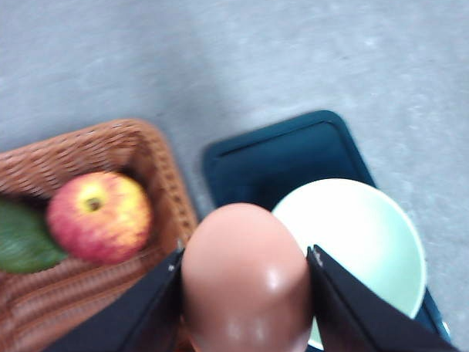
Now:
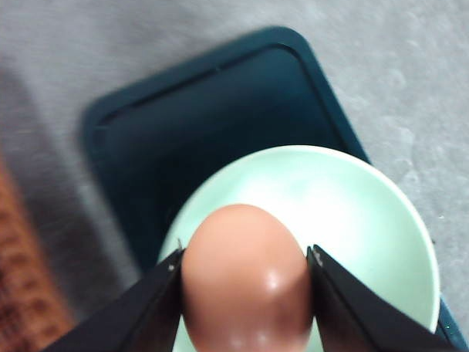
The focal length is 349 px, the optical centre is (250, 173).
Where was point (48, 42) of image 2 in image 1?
[185, 108]
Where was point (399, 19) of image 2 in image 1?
[404, 112]
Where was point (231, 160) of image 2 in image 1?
[292, 190]
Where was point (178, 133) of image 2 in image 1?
[260, 169]
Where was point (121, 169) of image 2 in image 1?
[224, 188]
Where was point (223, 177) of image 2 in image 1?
[297, 192]
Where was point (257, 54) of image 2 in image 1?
[312, 126]
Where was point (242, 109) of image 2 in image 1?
[301, 158]
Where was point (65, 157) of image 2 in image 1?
[189, 177]
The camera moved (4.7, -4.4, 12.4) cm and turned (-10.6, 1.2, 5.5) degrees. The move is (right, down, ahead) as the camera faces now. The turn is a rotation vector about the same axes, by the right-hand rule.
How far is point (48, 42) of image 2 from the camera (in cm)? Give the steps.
In image 1: (185, 108)
Lens distortion: small
Without the rotation = (185, 108) rotated by (10.6, -1.2, -5.5) degrees = (164, 45)
Parallax in x = 164 − 48 = 116 px
Pixels from centre = 164 − 250 = -86 px
Depth = (focal length × move right − pixels from centre × move ahead) / parallax = (349 × 4.7 − (-86) × 12.4) / 116 = (1640.3 − (-1066.4)) / 116 = 2706.7 / 116 = 23.3 cm
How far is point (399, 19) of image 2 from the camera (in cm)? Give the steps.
In image 1: (404, 112)
Lens distortion: small
Without the rotation = (404, 112) rotated by (10.6, -1.2, -5.5) degrees = (394, 28)
Parallax in y = 28 − 19 = 9 px, too small to triangulate
Estimated depth ≈ 26.4 cm
